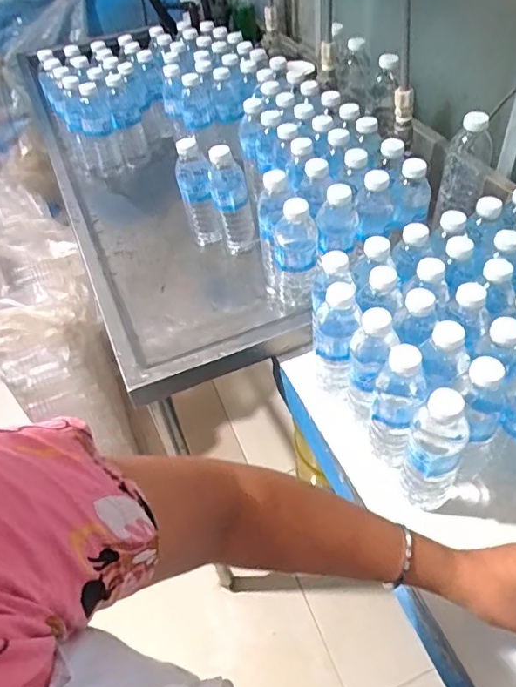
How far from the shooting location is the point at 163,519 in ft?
1.16

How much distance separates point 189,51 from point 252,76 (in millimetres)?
263

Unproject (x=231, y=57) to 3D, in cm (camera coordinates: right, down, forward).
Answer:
(-5.3, -57.3, 106.6)

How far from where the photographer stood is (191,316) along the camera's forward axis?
82.0 centimetres

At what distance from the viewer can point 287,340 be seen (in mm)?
756

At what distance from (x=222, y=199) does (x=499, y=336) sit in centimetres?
45.8

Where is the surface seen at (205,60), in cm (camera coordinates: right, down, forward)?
(-11.2, -60.2, 113.5)

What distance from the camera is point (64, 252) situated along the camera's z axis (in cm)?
142.4

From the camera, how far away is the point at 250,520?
385 mm

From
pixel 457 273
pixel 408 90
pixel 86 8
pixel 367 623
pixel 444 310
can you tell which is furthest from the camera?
pixel 86 8

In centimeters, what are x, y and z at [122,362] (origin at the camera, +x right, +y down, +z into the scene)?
(-18.7, 2.7, 73.8)

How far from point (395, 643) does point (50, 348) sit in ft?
3.44

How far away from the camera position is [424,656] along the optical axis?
119.2 centimetres

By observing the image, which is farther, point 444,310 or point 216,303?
point 216,303

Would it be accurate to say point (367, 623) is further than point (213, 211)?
Yes

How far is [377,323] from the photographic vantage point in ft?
1.86

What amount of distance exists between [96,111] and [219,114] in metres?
0.29

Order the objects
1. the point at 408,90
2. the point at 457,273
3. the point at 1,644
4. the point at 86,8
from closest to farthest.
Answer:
the point at 1,644, the point at 457,273, the point at 408,90, the point at 86,8

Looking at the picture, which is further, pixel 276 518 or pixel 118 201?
pixel 118 201

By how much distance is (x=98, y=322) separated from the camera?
125.1 centimetres

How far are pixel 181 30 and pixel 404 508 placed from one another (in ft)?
3.69

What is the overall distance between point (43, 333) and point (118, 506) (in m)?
1.00

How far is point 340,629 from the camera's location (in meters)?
1.28
